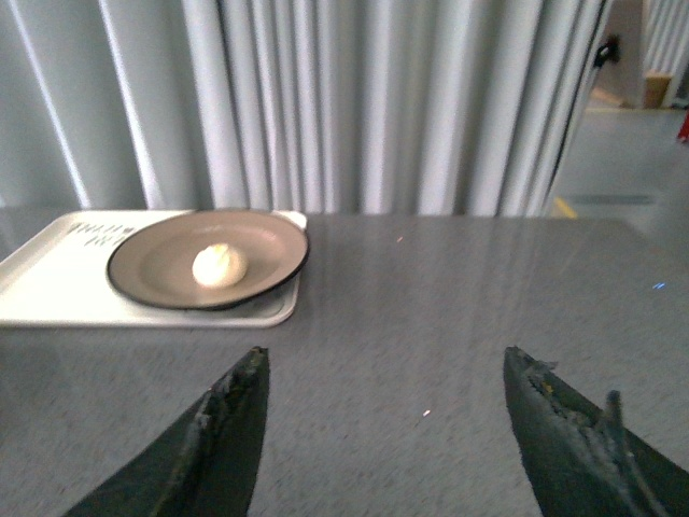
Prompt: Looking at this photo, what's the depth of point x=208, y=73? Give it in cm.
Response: 60.9 cm

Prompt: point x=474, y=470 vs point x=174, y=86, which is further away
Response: point x=174, y=86

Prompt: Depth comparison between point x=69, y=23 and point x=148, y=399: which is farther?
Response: point x=69, y=23

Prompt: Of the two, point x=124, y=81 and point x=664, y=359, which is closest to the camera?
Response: point x=664, y=359

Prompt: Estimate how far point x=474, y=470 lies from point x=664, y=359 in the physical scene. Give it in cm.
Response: 25.9 cm

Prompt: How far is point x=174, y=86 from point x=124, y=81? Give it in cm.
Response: 7.0 cm

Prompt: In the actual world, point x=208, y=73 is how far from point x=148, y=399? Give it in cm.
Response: 45.5 cm

